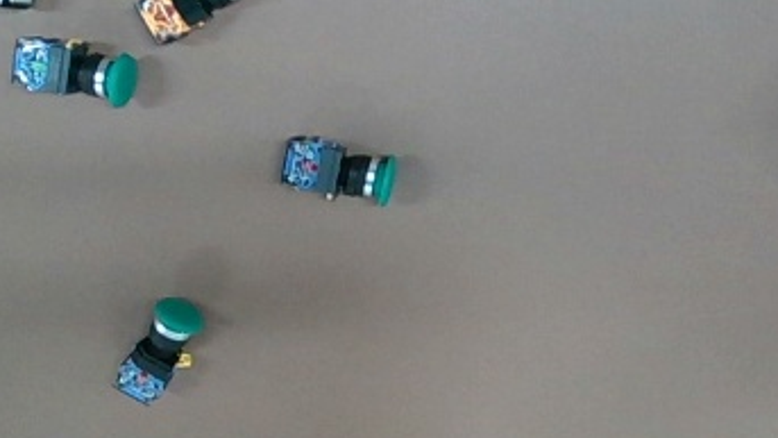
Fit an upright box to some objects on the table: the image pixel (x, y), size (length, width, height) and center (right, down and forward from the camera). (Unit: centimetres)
blue motor with green cap: [41, 64]; [8.3, 4.0, 3.1]; [-21.8, -10.6, 62.5] cm
blue motor with green cap: [323, 166]; [8.0, 3.8, 3.1]; [-3.5, -3.8, 63.3] cm
blue motor with green cap: [146, 373]; [8.2, 4.2, 3.4]; [-16.7, 9.7, 67.2] cm

